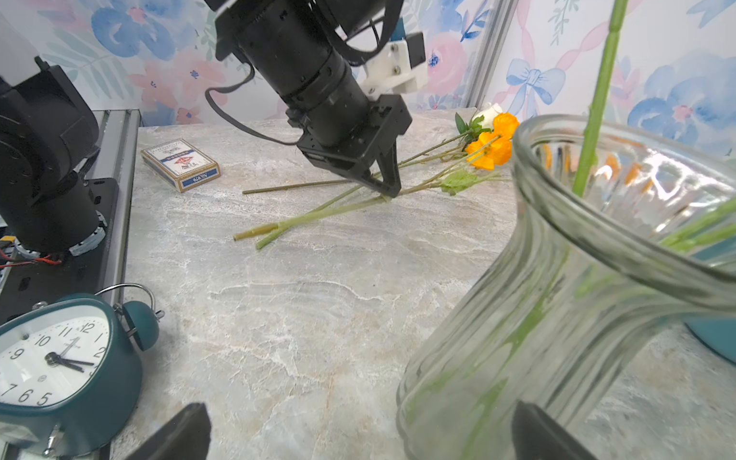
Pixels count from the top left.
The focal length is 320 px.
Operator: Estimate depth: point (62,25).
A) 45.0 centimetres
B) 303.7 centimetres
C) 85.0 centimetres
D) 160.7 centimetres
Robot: A
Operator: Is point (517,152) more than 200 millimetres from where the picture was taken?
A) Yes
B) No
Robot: B
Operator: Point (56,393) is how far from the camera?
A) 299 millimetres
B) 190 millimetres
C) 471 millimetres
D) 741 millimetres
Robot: B
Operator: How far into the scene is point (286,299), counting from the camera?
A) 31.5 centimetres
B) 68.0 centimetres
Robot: A
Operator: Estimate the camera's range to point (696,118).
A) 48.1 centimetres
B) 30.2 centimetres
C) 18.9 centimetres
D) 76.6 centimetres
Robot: A
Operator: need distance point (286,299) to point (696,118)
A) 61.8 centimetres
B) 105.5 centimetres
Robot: A
